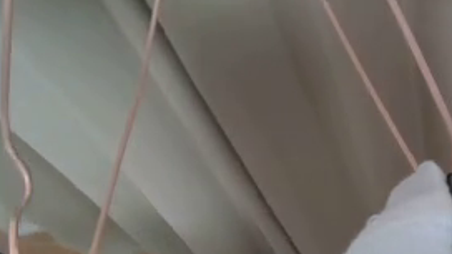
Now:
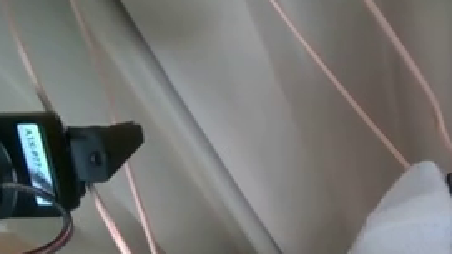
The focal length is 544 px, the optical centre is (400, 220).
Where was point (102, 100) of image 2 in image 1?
[124, 97]
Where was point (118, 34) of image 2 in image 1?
[143, 31]
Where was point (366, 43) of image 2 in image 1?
[391, 42]
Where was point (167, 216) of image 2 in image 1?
[186, 214]
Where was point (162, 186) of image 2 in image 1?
[182, 184]
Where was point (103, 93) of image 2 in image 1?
[126, 90]
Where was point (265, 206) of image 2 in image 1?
[284, 205]
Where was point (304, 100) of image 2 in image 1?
[327, 99]
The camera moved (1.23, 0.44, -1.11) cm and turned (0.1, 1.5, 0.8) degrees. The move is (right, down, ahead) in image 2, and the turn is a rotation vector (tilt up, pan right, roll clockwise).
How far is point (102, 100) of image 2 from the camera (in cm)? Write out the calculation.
Same point in image 1: (124, 97)
Lens distortion: small
Without the rotation = (124, 97) rotated by (-0.1, -1.5, -0.8) degrees = (104, 100)
Shift in x = 104 - 102 = 2 px, too small to triangulate
Estimated depth ≈ 83.5 cm
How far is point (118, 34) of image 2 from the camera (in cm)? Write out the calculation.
Same point in image 1: (143, 31)
Lens distortion: small
Without the rotation = (143, 31) rotated by (-0.1, -1.5, -0.8) degrees = (123, 33)
Shift in x = 123 - 118 = 5 px, too small to triangulate
Estimated depth ≈ 66.5 cm
